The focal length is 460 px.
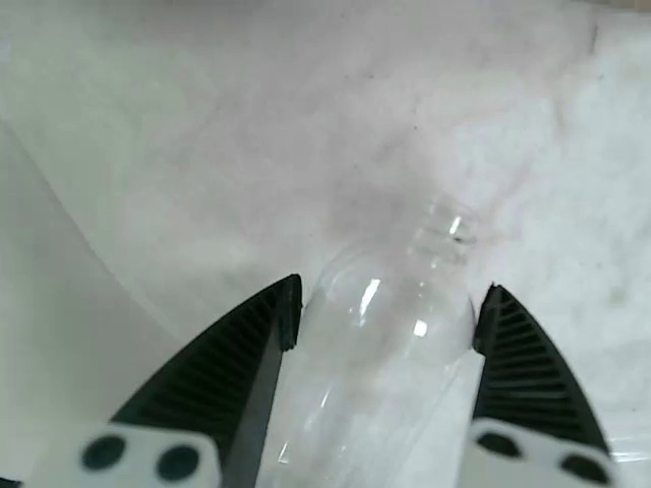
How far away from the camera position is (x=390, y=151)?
127mm

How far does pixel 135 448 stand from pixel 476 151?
0.105 metres

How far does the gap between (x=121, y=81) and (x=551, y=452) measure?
13.3 cm

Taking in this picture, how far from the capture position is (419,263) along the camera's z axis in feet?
0.448

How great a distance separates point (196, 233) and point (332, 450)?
0.088 metres

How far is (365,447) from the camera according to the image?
159 mm

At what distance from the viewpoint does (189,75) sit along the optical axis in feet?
0.412

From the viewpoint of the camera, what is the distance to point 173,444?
75mm

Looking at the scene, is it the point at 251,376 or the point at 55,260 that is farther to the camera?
the point at 55,260

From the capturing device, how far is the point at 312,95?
12.5 cm

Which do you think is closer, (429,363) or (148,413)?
(148,413)

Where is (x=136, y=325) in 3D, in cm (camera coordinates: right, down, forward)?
(-6.4, 2.6, 14.9)

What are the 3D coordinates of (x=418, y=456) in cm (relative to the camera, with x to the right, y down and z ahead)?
(2.9, 7.3, 15.8)

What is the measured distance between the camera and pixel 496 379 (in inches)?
3.65

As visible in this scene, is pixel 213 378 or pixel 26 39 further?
pixel 26 39

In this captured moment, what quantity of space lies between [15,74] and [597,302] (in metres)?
0.179

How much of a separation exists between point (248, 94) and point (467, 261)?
0.078m

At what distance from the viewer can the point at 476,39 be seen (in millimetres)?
118

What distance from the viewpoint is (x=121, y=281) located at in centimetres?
14.5

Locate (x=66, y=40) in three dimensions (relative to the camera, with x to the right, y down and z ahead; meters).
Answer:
(-0.073, -0.056, 0.125)

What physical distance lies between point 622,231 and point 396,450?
100 mm
